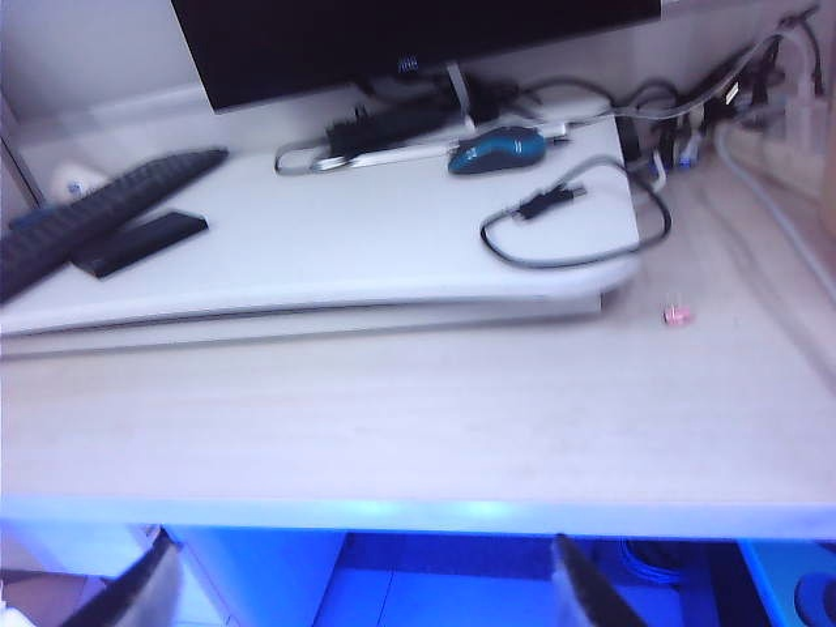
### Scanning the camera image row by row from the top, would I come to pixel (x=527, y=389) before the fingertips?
Yes.

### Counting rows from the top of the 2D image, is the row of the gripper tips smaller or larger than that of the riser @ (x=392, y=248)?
The row number is larger for the gripper tips.

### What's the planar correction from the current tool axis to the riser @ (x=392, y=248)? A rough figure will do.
Move 2 centimeters to the left and 12 centimeters down.

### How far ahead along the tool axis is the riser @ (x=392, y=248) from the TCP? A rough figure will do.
37 centimeters along the approach axis.

